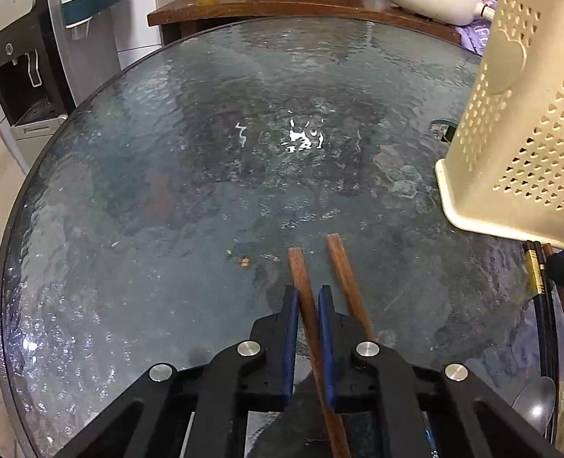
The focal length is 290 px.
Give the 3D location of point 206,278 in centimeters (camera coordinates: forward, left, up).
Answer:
(14.0, 3.8, -2.5)

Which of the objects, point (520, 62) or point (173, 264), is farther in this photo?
point (173, 264)

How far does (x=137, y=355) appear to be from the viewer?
116 millimetres

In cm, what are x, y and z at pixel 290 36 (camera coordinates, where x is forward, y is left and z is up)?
(34.1, -0.6, 27.3)

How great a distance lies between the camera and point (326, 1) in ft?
1.710

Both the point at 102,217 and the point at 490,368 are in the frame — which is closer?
the point at 490,368

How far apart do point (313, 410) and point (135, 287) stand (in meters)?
0.106

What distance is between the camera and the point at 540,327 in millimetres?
111

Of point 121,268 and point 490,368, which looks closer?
point 490,368

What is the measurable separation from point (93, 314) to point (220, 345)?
0.075 m

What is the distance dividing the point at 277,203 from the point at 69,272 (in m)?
0.137

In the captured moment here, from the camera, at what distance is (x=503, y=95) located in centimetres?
9.4

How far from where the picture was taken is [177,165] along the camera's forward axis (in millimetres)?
186

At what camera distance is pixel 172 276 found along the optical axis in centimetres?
14.0

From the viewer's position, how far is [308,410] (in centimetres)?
10.4

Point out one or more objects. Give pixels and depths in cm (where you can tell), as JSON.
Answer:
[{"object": "brown wooden chopstick", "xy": [303, 280], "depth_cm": 13.8}, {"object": "wooden counter", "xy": [264, 6], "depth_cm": 51.1}, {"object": "round glass table", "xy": [217, 186]}, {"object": "holder", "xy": [559, 116]}, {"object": "metal spoon", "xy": [538, 397]}, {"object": "black chopsticks", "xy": [538, 275], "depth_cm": 12.6}]

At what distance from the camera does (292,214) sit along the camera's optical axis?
0.162 m

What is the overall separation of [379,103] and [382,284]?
0.584 feet
